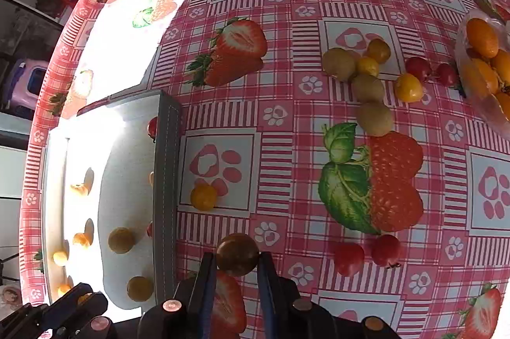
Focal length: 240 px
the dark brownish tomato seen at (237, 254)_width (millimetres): 22
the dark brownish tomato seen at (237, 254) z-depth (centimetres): 12
